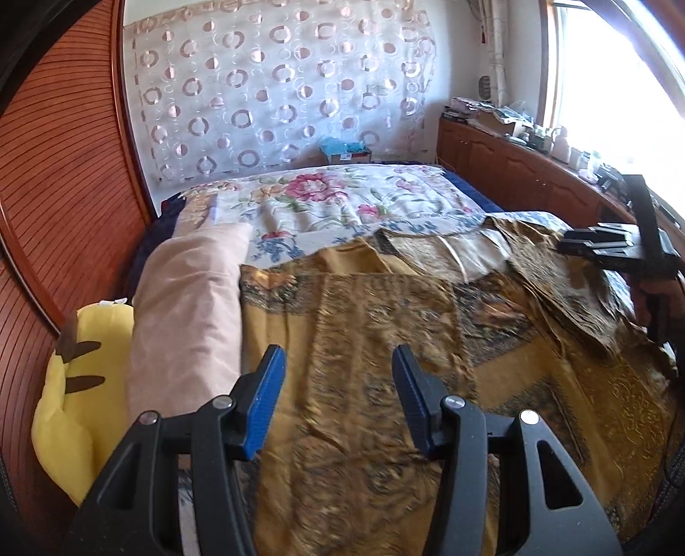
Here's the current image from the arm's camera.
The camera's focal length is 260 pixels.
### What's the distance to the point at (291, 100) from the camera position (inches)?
59.1 in.

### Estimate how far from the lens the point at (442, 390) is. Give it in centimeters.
It's 8.1 cm away.

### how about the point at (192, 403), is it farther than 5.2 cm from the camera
Yes.

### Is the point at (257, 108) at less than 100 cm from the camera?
No.

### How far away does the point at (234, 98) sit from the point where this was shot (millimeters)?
The camera is 1368 mm from the point at (234, 98).

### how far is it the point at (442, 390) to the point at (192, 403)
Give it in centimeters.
I get 13.8 cm.

